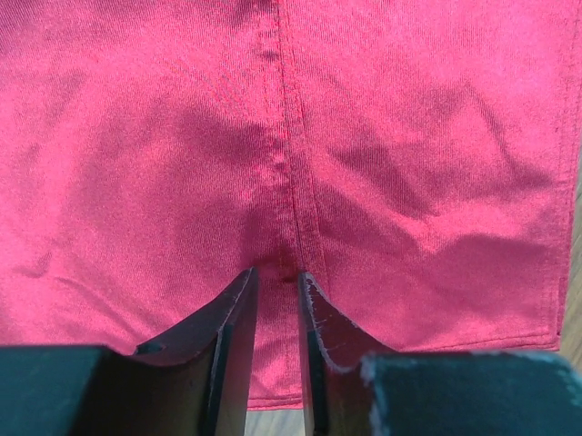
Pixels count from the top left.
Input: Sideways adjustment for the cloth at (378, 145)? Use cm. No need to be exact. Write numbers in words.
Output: Four centimetres to the right.
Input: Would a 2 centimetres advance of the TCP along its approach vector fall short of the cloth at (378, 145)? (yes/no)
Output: Yes.
